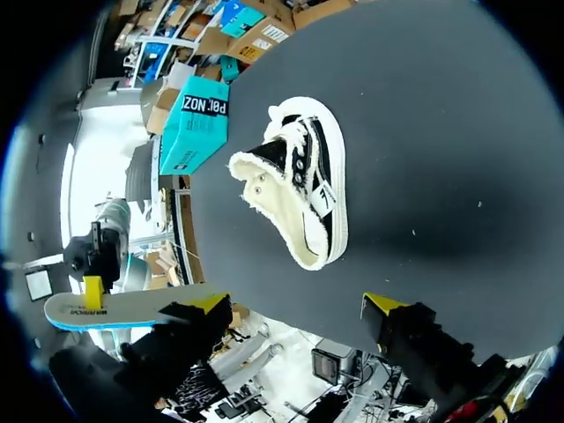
Question: For this image, determine the depth of the shoe at column 300, row 185. Answer in millimeters. Roughly is fine. Leave out the unit.
Answer: 195

Question: Camera distance of the spot at column 236, row 257? Answer in millimeters. Roughly is fine. Leave out the unit.
Answer: 480

Question: Compared with the spot at column 389, row 221, is the teal box at column 196, row 123 closer to the camera? (Y/N)
Answer: N

Question: The spot at column 167, row 141 and the spot at column 266, row 344: how much farther off is the second one? Answer in millimeters. Roughly is fine. Leave out the unit.
Answer: 1264

